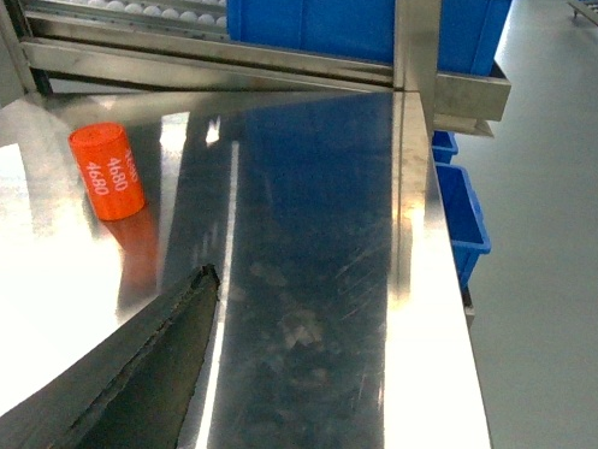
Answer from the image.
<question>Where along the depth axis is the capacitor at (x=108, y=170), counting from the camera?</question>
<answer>43.5cm</answer>
